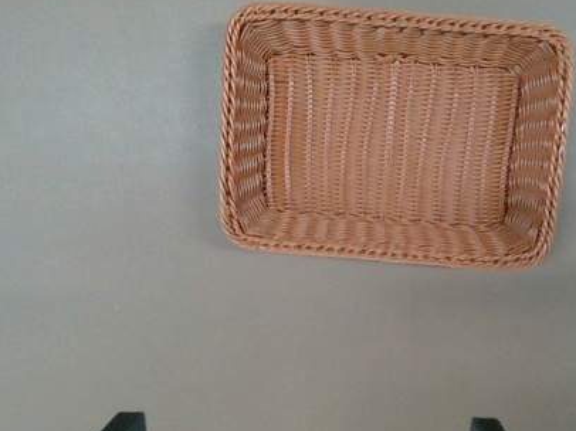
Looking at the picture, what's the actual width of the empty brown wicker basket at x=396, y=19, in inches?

9.6 inches

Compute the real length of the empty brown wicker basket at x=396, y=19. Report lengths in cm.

34.4 centimeters

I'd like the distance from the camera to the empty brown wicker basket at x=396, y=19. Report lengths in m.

0.532 meters

